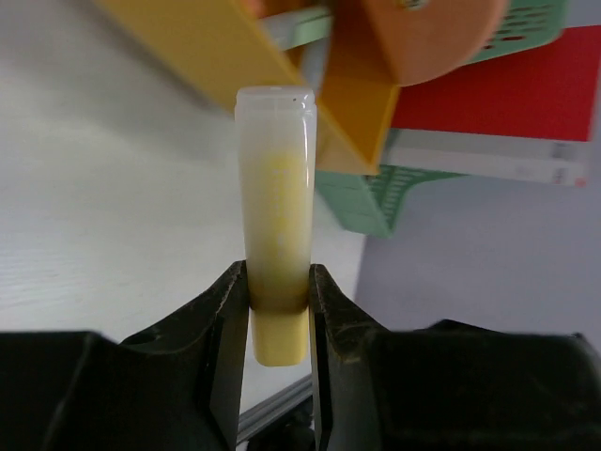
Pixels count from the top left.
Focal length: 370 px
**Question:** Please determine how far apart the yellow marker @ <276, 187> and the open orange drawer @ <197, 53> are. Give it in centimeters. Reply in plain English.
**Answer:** The segment joining the yellow marker @ <276, 187> and the open orange drawer @ <197, 53> has a length of 11.5 centimeters.

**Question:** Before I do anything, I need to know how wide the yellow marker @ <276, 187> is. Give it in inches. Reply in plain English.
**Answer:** Width-wise, the yellow marker @ <276, 187> comes in at 0.9 inches.

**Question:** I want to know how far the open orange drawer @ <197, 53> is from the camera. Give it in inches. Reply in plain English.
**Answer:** The open orange drawer @ <197, 53> is at a depth of 7.4 inches.

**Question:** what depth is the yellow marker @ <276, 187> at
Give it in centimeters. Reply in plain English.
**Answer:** In camera coordinates, the yellow marker @ <276, 187> has a depth of 11.4 centimeters.

